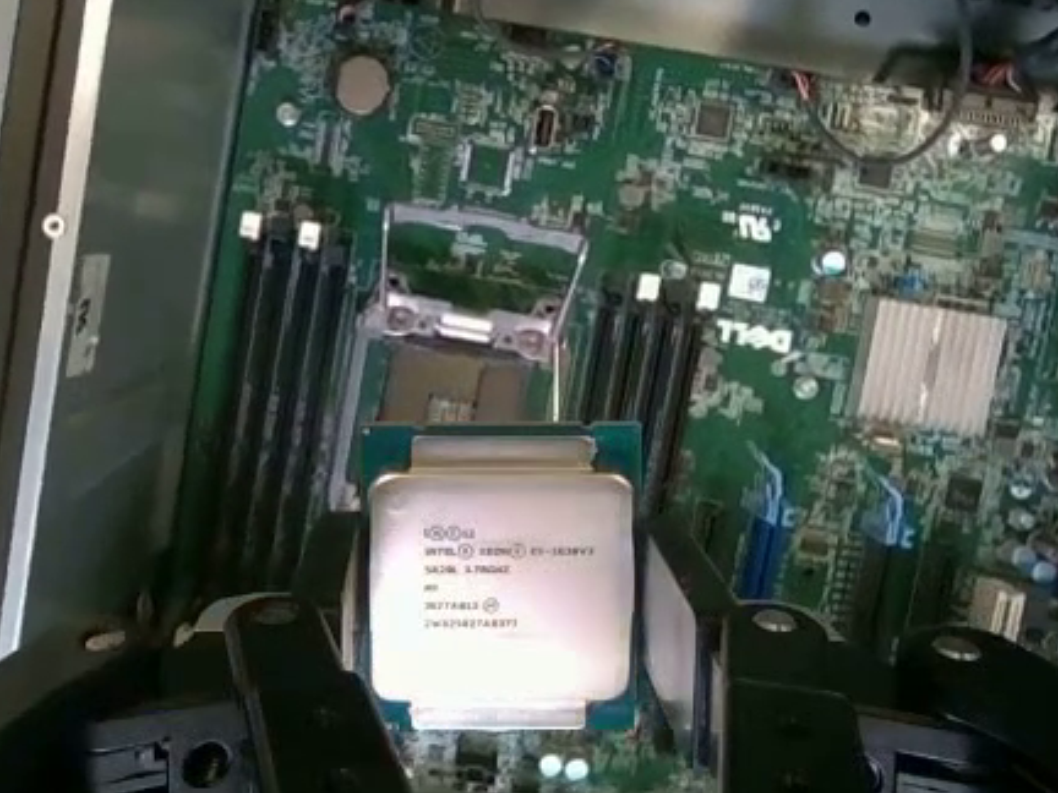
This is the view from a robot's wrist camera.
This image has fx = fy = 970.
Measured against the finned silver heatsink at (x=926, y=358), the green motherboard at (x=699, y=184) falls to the left in the image.
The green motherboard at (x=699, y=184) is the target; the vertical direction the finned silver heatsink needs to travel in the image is up.
